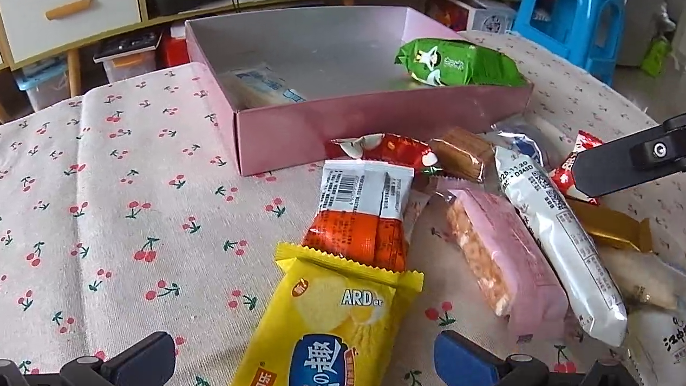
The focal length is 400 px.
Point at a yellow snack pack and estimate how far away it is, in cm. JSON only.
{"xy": [308, 377], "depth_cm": 13.6}
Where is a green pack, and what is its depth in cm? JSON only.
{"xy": [435, 61], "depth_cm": 28.9}
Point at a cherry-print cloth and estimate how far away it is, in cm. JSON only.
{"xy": [101, 220], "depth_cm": 20.8}
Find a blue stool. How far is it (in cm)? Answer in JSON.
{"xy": [582, 30], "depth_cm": 90.7}
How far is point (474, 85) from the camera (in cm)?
24.3
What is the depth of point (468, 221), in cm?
18.5
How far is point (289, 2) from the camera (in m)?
0.948
